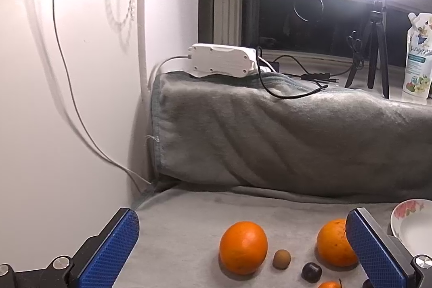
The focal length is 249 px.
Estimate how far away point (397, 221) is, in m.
0.347
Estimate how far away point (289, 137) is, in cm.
40.3
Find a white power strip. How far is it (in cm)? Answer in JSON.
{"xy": [221, 65], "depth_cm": 42.8}
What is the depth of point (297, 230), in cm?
37.5
